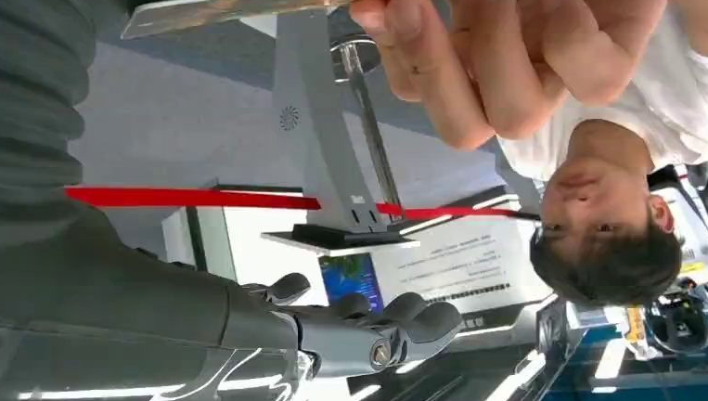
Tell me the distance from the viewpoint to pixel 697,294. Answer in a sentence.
The range from the camera to pixel 697,294 is 60.9 in.

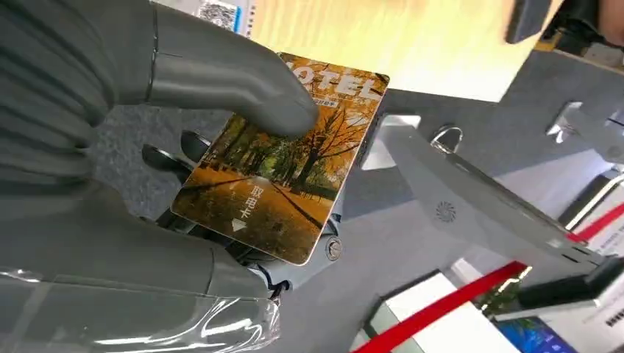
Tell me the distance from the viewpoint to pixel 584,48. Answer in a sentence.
The range from the camera to pixel 584,48 is 84.0 in.

